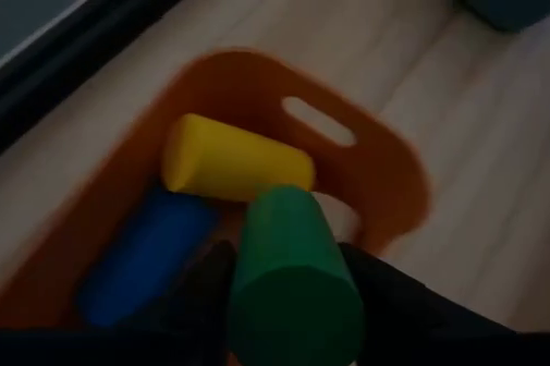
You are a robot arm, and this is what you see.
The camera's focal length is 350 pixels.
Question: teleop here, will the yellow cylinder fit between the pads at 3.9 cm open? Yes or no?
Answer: yes

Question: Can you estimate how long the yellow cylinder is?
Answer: 5.9 cm

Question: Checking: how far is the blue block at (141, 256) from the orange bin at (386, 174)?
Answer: 9.7 cm

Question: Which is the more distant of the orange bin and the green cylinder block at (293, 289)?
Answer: the orange bin

